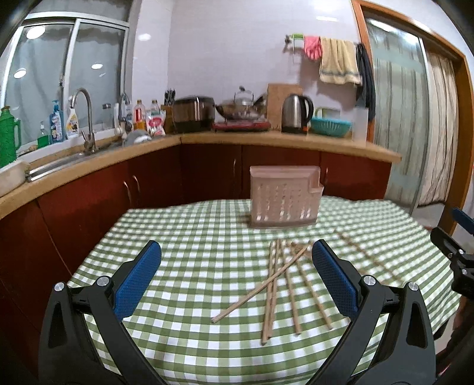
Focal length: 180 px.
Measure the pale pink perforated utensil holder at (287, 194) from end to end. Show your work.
Real span ≈ 15.4 cm
Endpoints: (286, 166), (287, 226)
Apparent span = sqrt((287 - 286)^2 + (226 - 166)^2) = 60 px
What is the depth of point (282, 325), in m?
0.213
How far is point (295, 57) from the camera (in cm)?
102.6
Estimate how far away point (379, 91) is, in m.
1.053
